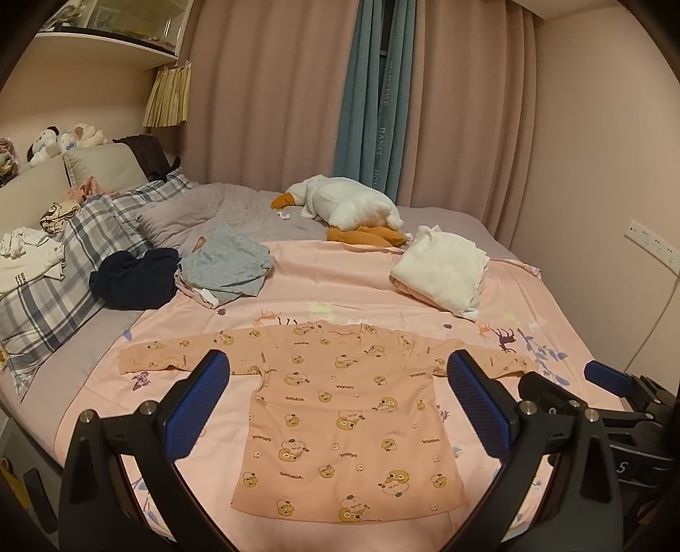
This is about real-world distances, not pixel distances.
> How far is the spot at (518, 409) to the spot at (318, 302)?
The actual distance between the spot at (518, 409) and the spot at (318, 302) is close to 64.3 centimetres.
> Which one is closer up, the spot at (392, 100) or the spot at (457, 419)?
Looking at the spot at (392, 100) and the spot at (457, 419), what sits nearer the lens is the spot at (457, 419).
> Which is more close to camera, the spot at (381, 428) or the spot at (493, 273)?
Weighing the spot at (381, 428) against the spot at (493, 273) for camera distance, the nearer is the spot at (381, 428).
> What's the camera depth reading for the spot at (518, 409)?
Relative to the camera, the spot at (518, 409) sits at a depth of 6.4 centimetres.
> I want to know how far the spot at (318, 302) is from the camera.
The range from the camera to the spot at (318, 302) is 69.5 centimetres.
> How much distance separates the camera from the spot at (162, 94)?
The estimated depth of the spot at (162, 94) from the camera is 91.4 centimetres.
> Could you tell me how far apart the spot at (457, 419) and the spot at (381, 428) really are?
The spot at (457, 419) and the spot at (381, 428) are 15.3 centimetres apart.
